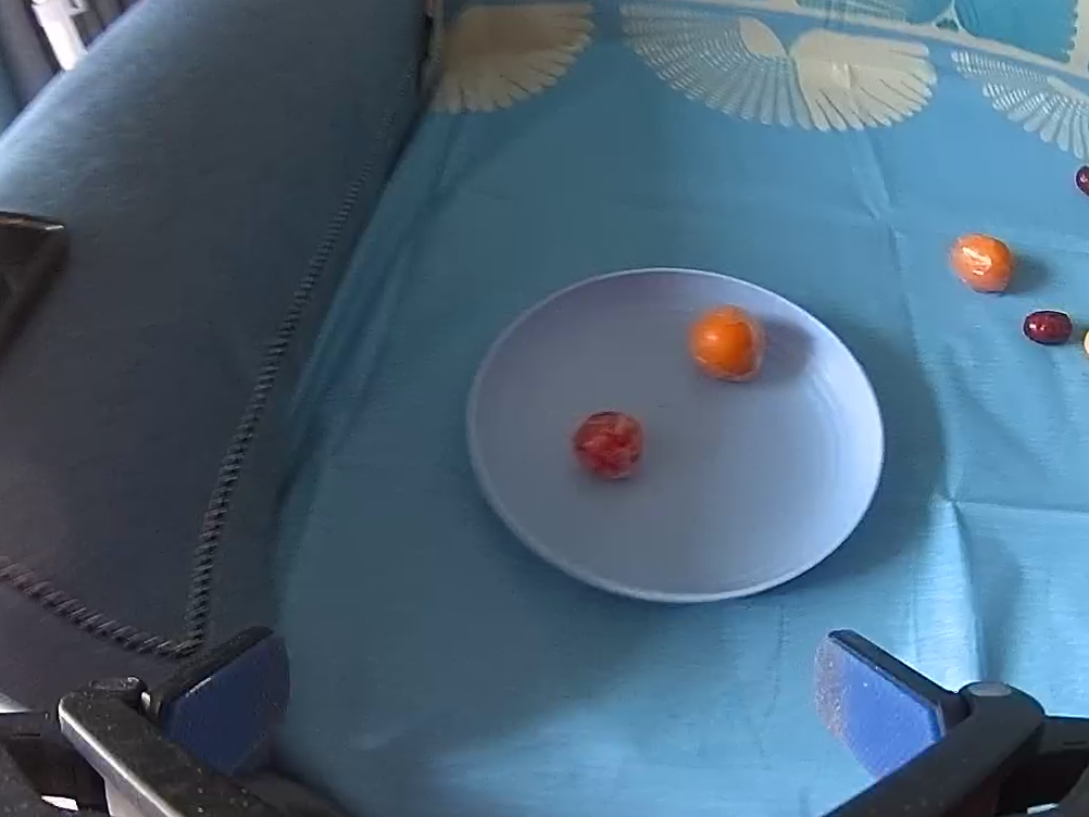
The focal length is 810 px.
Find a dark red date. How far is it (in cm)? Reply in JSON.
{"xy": [1042, 325], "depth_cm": 41.7}
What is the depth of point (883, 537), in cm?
35.7
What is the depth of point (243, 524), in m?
0.34
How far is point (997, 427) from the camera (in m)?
0.39
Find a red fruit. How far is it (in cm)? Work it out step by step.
Position in the image: (608, 443)
Opposite edges: (573, 444), (641, 444)
Apparent span = 641 - 573 = 68 px
Real span ≈ 3.1 cm
Distance from the camera = focal length · real span / apparent span = 810 · 3.1 / 68 = 36.9 cm
